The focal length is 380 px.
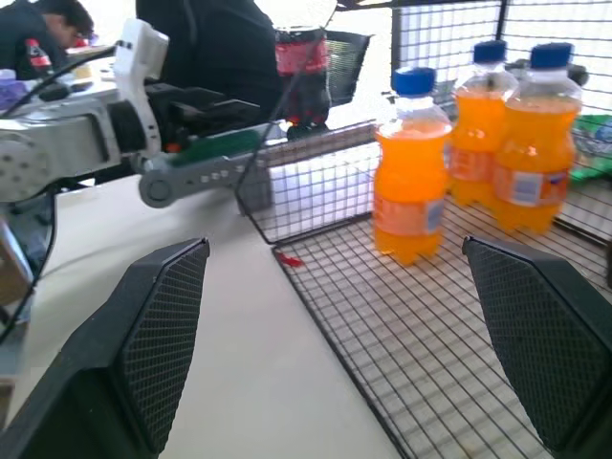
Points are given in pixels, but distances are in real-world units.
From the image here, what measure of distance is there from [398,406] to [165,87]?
0.339m

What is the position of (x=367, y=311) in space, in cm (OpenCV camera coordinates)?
(5.2, 6.5, 29.7)

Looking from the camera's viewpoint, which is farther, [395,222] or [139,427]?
[395,222]

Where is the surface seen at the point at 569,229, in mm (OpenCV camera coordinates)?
(252, 2, 353)

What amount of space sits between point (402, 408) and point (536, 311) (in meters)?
0.181

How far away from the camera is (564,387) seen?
64mm

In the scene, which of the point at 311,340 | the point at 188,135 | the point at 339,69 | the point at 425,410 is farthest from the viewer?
the point at 339,69

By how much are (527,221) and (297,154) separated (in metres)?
0.254

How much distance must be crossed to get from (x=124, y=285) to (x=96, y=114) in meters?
0.313

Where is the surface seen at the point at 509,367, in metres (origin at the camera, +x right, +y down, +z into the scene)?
(0.045, 0.030, 0.081)

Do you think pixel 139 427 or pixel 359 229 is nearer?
pixel 139 427

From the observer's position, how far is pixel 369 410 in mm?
227

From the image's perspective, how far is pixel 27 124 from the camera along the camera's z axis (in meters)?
0.300

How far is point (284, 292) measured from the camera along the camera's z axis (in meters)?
0.327

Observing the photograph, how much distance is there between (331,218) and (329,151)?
0.107 m

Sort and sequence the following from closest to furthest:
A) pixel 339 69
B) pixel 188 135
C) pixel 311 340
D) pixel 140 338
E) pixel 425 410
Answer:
pixel 140 338 → pixel 425 410 → pixel 311 340 → pixel 188 135 → pixel 339 69

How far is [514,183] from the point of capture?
333 mm

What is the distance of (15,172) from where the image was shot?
29.8 cm

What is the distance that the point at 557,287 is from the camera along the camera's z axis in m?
0.068

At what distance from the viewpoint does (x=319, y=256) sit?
36.5 centimetres

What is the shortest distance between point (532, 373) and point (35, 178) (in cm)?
36.0

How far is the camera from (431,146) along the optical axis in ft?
0.947
